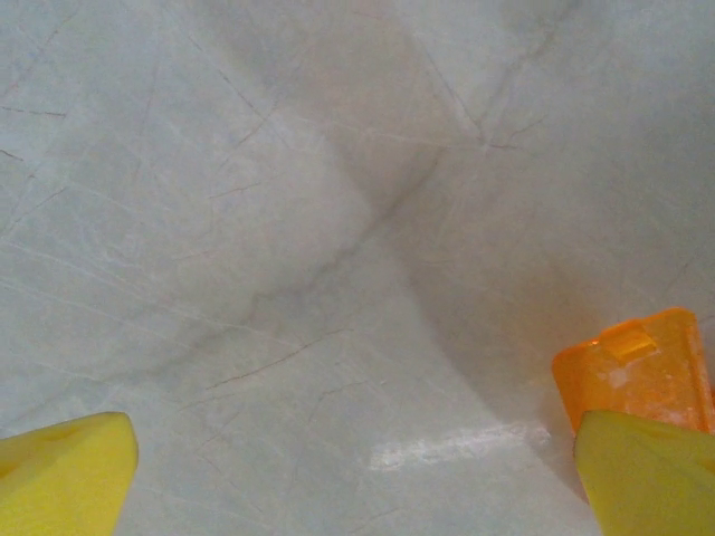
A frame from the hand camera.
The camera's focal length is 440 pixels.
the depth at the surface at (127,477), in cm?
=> As far as I can tell, the surface at (127,477) is 9.0 centimetres from the camera.
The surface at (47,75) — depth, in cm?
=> Looking through the camera, the surface at (47,75) is about 10.9 centimetres away.
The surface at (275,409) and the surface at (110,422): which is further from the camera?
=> Of the two, the surface at (275,409) and the surface at (110,422), the farther is the surface at (275,409).
